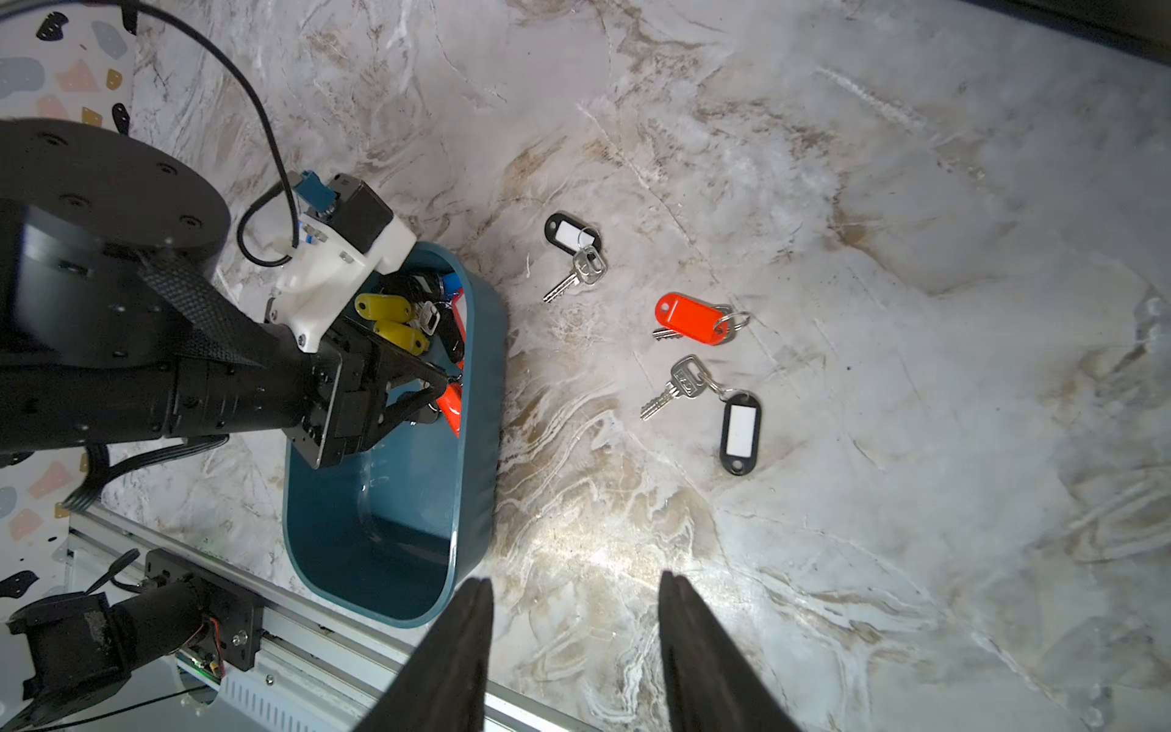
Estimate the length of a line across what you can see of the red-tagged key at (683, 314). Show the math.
Physical size ≈ 4.9 cm
Opposite edges: (657, 304), (728, 333)
Size in the image = √((728 - 657)² + (333 - 304)²) = 77 px
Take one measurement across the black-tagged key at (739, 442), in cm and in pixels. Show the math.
Physical size ≈ 5.0 cm
Opposite edges: (736, 475), (744, 391)
Size in the image = √((744 - 736)² + (475 - 391)²) = 84 px
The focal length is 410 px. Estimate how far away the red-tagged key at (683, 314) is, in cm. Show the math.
Depth = focal length · physical size / size in the image = 410 · 4.9 / 77 = 26.1 cm
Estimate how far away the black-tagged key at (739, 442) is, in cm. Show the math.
Depth = focal length · physical size / size in the image = 410 · 5.0 / 84 = 24.4 cm
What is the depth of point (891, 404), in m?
0.233
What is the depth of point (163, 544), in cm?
49.1
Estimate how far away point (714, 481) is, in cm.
26.7
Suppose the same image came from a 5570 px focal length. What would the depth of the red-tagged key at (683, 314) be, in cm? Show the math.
Depth = focal length · physical size / size in the image = 5570 · 4.9 / 77 = 354.5 cm
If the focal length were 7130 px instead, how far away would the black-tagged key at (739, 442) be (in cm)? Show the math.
Depth = focal length · physical size / size in the image = 7130 · 5.0 / 84 = 424.4 cm
